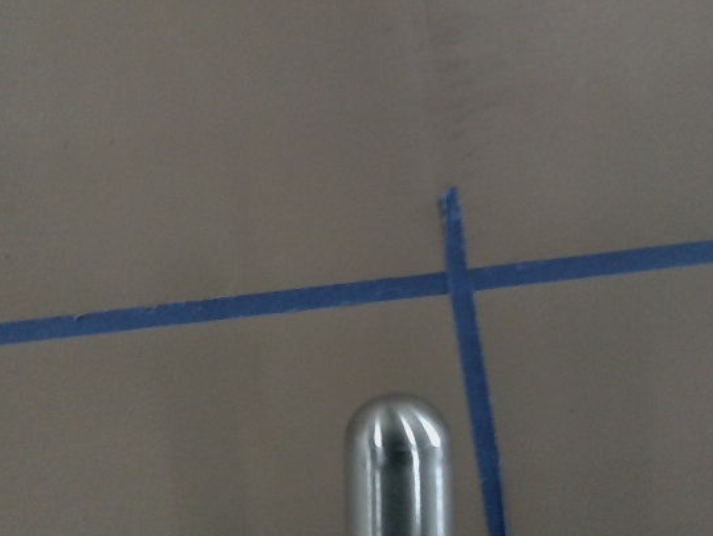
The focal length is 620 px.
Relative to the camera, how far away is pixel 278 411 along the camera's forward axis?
26.1 centimetres

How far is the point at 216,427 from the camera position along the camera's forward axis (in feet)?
0.857

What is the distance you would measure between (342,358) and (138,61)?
16.3 cm

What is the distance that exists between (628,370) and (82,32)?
0.284m

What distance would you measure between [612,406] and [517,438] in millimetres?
42

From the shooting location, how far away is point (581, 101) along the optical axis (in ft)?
0.887

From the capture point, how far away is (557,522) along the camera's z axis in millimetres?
252

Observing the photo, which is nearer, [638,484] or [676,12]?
[638,484]

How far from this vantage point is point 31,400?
0.876 feet

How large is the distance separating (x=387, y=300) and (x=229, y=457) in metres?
0.094

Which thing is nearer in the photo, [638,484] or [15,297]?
[638,484]

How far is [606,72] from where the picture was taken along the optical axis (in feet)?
0.890

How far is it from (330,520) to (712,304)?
0.604 ft

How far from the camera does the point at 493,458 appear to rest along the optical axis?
0.837ft

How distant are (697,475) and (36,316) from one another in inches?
11.39

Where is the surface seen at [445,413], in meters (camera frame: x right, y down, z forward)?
(0.038, 0.061, 0.258)

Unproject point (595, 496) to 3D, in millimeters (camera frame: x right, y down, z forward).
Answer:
(99, 94, 252)

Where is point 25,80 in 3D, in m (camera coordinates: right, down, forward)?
(-0.151, -0.086, 0.284)

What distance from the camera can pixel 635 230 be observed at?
10.36 inches

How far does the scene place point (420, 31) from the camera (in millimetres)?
277
